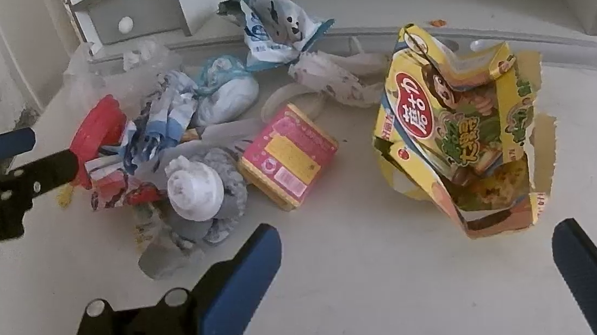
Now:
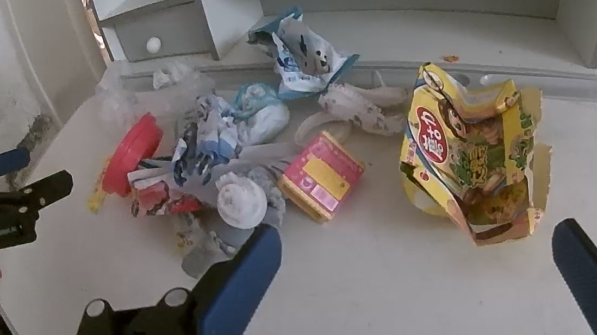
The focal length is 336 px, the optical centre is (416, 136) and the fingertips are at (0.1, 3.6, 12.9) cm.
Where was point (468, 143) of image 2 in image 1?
[457, 115]
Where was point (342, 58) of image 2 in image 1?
[315, 24]
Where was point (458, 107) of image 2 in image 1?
[445, 73]
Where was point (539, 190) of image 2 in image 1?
[542, 170]
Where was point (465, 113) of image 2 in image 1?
[453, 80]
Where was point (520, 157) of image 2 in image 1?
[518, 130]
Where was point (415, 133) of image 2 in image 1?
[393, 103]
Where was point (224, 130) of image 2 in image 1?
[176, 108]
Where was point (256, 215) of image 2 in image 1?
[211, 204]
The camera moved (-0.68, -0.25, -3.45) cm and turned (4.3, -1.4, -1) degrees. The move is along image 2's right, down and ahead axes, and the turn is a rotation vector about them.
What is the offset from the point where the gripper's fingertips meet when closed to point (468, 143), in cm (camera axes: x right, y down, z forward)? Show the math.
Same point in image 1: (457, 115)
Lens distortion: small
With the camera's turn undone = (457, 115) rotated by (-4.3, 1.4, 1) degrees = (465, 141)
Parallax in x = 465 - 468 = -3 px, too small to triangulate
Depth by eye: about 24.8 cm
Right of the camera = (x - centre x) * depth / focal length = (468 - 416) * 24.8 / 336 = 3.8 cm
Down from the camera = (y - centre y) * depth / focal length = (143 - 136) * 24.8 / 336 = 0.5 cm
From the fingertips = (right, down, depth) - fingertips = (3.8, 0.5, 24.8) - (0.1, 3.6, 12.9) = (3.7, -3.1, 11.9) cm
Between the fingers? no
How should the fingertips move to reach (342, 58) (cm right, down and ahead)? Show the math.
Same point in image 1: (315, 24)
Lens distortion: too large to triangulate
Depth by eye: about 30.8 cm
Right of the camera: about -7.0 cm
Down from the camera: about -7.3 cm
From the fingertips = (right, down, depth) - fingertips = (-7.0, -7.3, 30.8) - (0.1, 3.6, 12.9) = (-7.1, -10.9, 17.9) cm
Between the fingers? no
